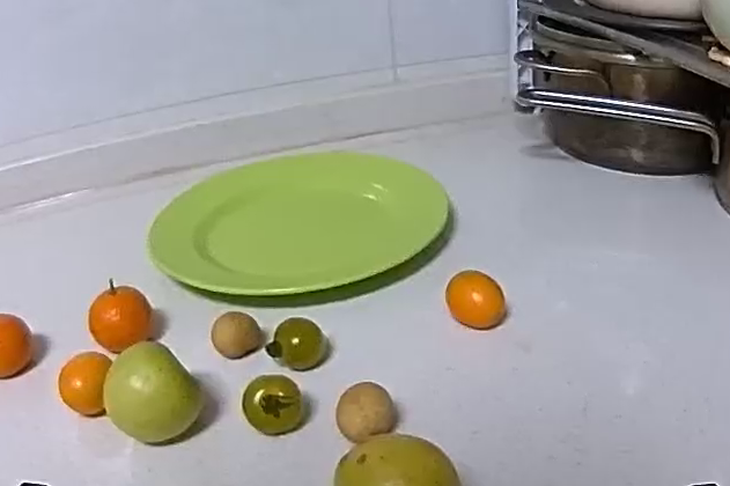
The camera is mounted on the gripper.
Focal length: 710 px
Is the gripper opening of 0.07 m wide enough to fit around the green apple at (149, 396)?
Yep
To reach the green plate at (303, 223), which vertical direction in the picture must the green apple travel?
up
Toward which side of the frame must the green apple be moved to get to the green plate at (303, 223)? Say left or right.
right
Depth from the camera, the green plate at (303, 223) as reference: is the green apple closer or farther?
closer
